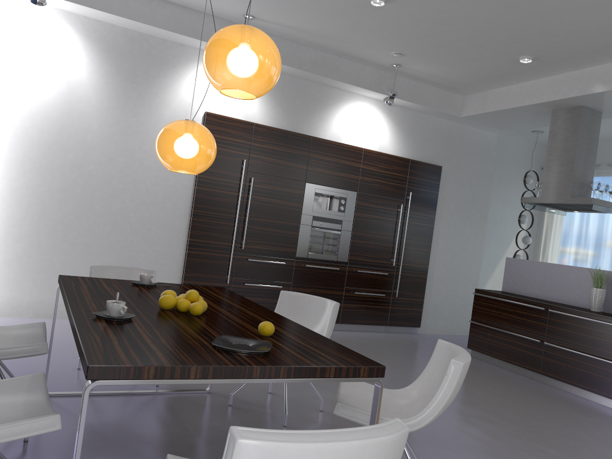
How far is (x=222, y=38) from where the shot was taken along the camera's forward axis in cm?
227

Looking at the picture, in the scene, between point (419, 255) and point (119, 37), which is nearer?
point (119, 37)

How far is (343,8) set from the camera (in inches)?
205

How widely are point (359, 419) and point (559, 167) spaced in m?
5.19

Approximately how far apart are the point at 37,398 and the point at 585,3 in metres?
4.89

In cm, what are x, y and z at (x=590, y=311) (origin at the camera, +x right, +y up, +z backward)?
(299, -86, -557)

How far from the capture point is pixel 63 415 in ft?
10.3

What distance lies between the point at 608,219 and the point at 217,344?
872 cm

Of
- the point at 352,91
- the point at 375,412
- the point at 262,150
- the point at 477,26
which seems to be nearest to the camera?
the point at 375,412

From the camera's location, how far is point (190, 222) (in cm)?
617

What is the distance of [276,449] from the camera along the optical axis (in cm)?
120

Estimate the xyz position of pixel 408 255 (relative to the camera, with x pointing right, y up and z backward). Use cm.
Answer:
(147, -37, -762)

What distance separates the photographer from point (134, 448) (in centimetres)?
284

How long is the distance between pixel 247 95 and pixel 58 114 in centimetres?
378

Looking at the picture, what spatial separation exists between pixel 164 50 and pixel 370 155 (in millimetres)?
2948

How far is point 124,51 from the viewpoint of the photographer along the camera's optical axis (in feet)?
18.9

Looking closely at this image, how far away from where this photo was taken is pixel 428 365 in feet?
9.32

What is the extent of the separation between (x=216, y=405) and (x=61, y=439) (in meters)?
1.09

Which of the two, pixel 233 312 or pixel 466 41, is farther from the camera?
pixel 466 41

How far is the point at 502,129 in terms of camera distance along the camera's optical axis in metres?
8.02

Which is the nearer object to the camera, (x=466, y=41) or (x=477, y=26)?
(x=477, y=26)

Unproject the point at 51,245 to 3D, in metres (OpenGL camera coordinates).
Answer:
(-2.66, -0.17, -5.54)

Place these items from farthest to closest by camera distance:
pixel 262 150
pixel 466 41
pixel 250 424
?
pixel 262 150 → pixel 466 41 → pixel 250 424
